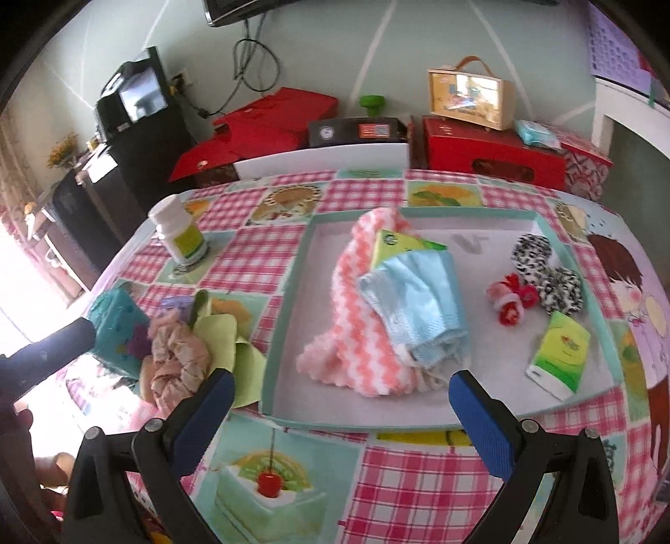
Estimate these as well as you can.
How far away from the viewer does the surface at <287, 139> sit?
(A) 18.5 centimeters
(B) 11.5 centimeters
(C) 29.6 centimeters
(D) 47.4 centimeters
(D) 47.4 centimeters

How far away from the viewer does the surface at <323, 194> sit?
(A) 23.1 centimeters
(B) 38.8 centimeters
(B) 38.8 centimeters

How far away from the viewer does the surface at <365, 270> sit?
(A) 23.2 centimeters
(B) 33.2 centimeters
(A) 23.2 centimeters

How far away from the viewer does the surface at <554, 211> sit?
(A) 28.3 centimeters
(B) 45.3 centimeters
(A) 28.3 centimeters

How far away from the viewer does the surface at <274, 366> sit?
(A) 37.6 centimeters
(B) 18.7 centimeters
(B) 18.7 centimeters

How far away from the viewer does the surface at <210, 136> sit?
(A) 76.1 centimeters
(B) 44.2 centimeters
(A) 76.1 centimeters

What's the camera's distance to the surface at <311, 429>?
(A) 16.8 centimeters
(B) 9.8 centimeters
(A) 16.8 centimeters

